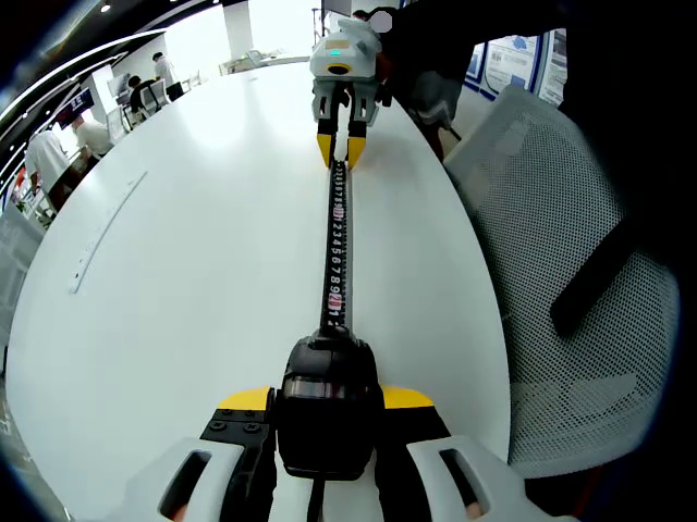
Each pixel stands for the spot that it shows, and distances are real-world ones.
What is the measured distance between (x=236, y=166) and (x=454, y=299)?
13.63 inches

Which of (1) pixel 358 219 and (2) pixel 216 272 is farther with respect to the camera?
(1) pixel 358 219

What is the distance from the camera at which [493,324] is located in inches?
7.17

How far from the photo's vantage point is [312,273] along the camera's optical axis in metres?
0.209

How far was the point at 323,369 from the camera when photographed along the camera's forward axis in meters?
0.091

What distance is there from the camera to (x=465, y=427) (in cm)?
13.7

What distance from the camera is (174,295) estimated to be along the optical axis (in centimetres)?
19.7

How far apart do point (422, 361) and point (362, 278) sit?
90 mm

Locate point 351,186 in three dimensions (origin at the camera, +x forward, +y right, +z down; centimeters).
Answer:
(27.3, 1.8, -11.1)

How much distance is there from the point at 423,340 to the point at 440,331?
0.063 ft

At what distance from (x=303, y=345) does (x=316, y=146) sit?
32.9cm

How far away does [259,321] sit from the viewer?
18.6cm

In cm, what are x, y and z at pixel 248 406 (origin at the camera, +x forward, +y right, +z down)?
(8.0, -3.6, 5.4)

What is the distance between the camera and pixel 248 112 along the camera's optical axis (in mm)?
456

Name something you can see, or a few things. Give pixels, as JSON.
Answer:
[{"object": "grey mesh chair", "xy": [566, 272]}]

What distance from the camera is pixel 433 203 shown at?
0.262 metres

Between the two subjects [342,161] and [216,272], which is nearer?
[216,272]

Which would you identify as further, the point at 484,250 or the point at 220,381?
the point at 484,250
